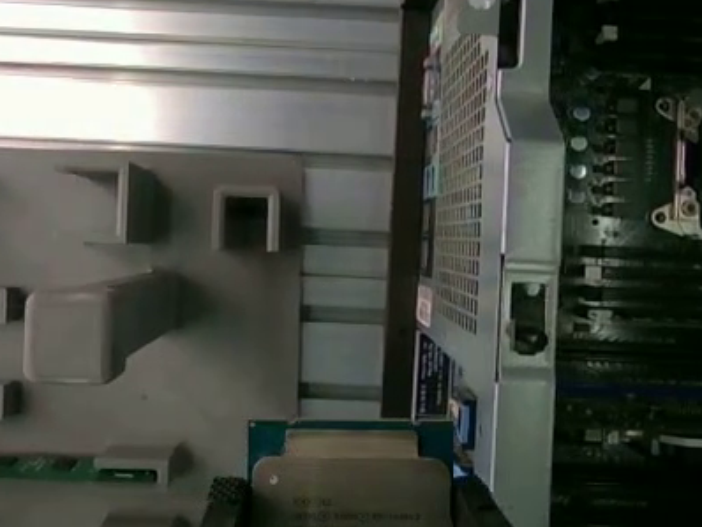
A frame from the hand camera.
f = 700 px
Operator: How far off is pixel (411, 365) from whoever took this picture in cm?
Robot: Looks like 34.9 cm.
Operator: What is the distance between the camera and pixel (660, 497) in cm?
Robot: Approximately 35.4 cm.
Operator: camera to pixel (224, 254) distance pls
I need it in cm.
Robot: Somewhere near 35.5 cm.
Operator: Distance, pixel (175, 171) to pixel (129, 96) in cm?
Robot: I'd say 4.8 cm.
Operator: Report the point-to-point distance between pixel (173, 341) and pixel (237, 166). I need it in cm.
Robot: It's about 9.4 cm.
